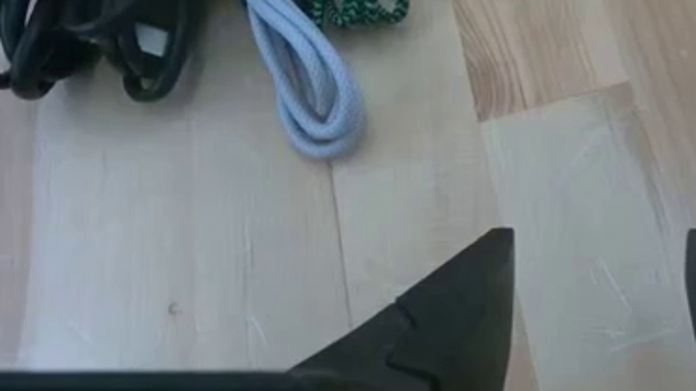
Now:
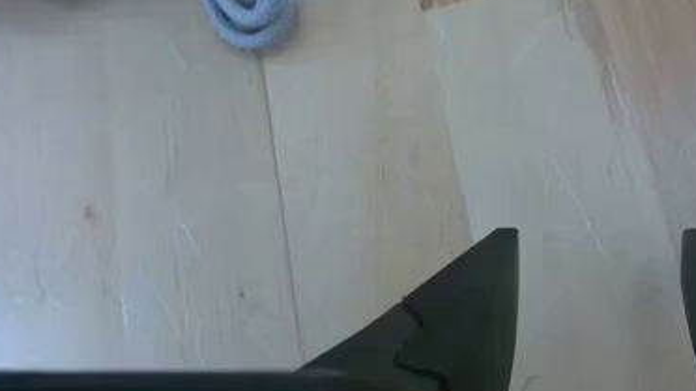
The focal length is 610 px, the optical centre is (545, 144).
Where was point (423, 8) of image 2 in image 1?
[480, 120]
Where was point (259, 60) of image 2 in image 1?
[329, 170]
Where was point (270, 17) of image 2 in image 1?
[340, 130]
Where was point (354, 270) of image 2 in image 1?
hidden
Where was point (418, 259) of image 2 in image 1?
hidden
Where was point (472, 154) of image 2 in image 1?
[526, 259]
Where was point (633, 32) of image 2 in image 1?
[676, 143]
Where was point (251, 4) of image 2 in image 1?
[324, 118]
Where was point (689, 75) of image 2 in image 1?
out of view
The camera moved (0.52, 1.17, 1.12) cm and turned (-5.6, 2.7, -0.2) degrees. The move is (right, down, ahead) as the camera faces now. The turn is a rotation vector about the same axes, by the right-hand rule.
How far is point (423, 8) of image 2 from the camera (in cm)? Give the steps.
Match in image 1: (480, 120)
Lens distortion: small
Without the rotation = (480, 120) rotated by (5.6, -2.7, 0.2) degrees = (450, 59)
Shift in y = 59 - 8 = 51 px
Pixels from centre = 59 - 144 = -85 px
Depth = (focal length * move down - pixels from centre * move ahead) / shift = (610 * 1.17 - (-85) * 1.12) / 51 = (713.7 - (-95.2)) / 51 = 808.9 / 51 = 15.9 cm
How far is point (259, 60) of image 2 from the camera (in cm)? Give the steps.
Match in image 1: (329, 170)
Lens distortion: small
Without the rotation = (329, 170) rotated by (5.6, -2.7, 0.2) degrees = (296, 109)
Shift in y = 109 - 60 = 49 px
Pixels from centre = 109 - 144 = -35 px
Depth = (focal length * move down - pixels from centre * move ahead) / shift = (610 * 1.17 - (-35) * 1.12) / 49 = (713.7 - (-39.2)) / 49 = 752.9 / 49 = 15.4 cm
